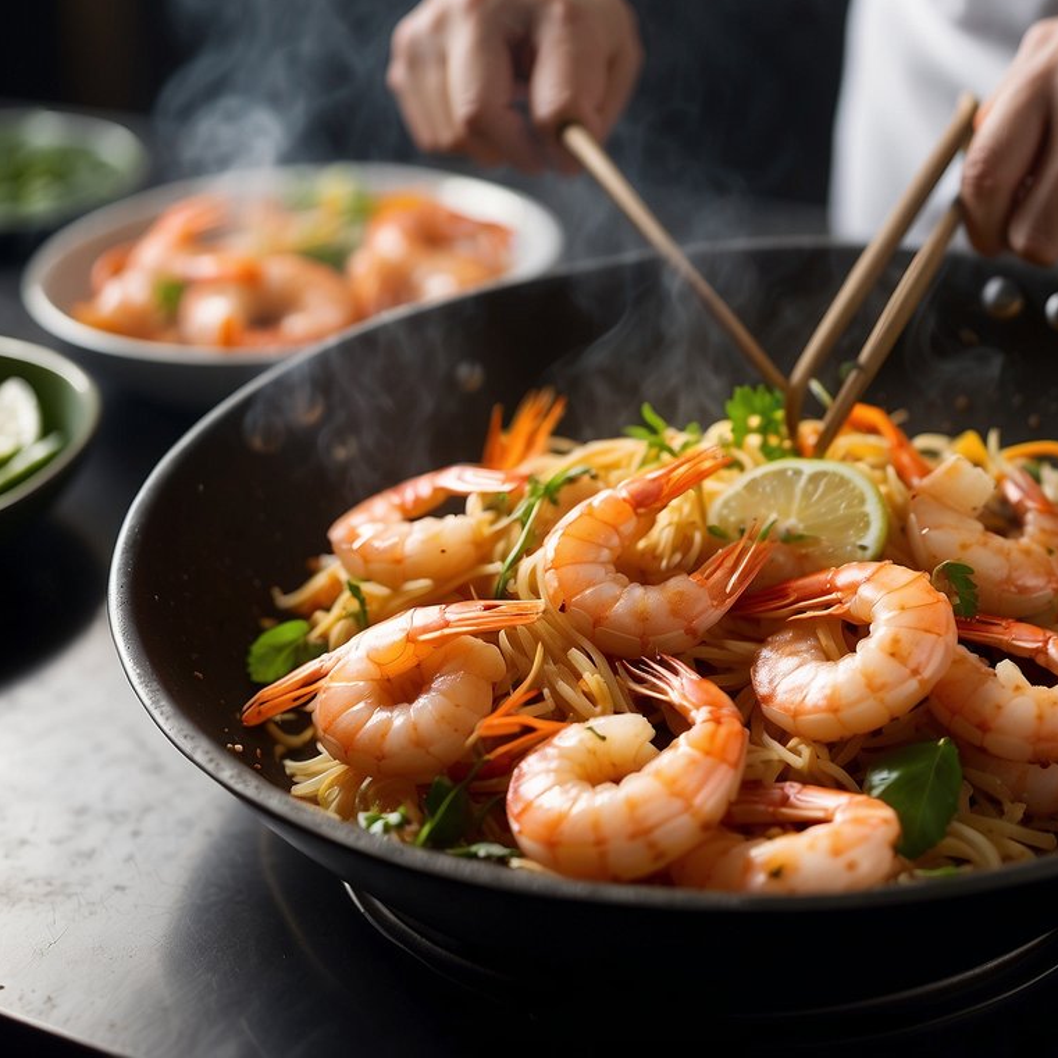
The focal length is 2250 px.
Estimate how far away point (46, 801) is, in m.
0.578
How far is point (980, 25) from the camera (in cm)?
81.2
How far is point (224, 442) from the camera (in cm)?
59.7
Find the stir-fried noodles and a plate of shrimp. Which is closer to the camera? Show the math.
Stir-fried noodles: at (750, 659), depth ≈ 55.7 cm
Plate of shrimp: at (270, 270), depth ≈ 84.0 cm
Compare the depths: 55.7 < 84.0
Closer to the camera: stir-fried noodles
